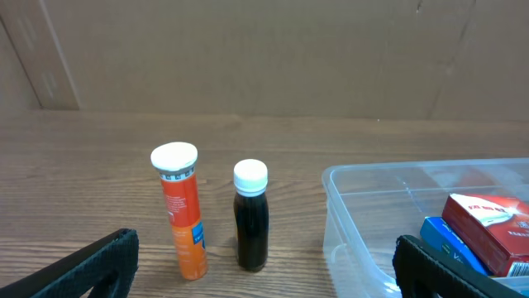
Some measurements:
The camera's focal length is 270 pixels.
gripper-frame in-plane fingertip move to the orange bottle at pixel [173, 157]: 0.068 m left, 0.021 m down
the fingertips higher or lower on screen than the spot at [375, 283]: higher
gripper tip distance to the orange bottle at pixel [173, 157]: 0.127 m
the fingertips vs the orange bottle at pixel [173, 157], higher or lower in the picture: lower
